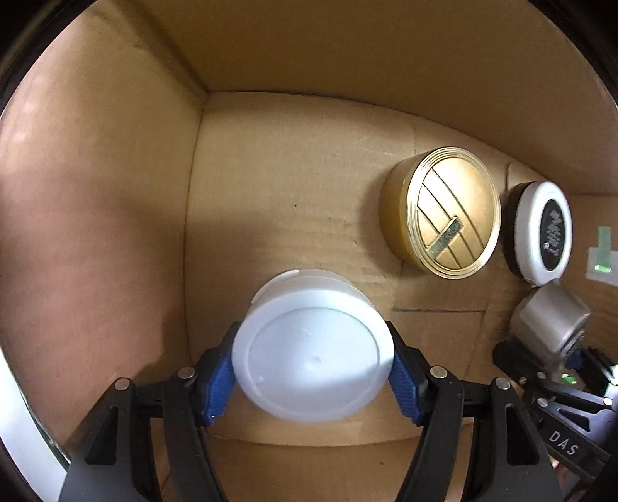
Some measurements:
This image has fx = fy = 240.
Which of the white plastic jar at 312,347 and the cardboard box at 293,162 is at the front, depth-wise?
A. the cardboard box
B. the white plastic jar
B

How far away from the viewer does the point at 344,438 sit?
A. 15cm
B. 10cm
A

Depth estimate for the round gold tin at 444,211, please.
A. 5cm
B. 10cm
B

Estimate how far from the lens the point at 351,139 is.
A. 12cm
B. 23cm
A

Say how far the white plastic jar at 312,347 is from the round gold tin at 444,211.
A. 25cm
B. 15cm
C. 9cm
C

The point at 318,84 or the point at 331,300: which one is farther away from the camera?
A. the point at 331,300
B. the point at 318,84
B

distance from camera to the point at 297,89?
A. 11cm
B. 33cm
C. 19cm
A

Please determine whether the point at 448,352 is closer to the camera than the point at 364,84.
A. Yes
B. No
B

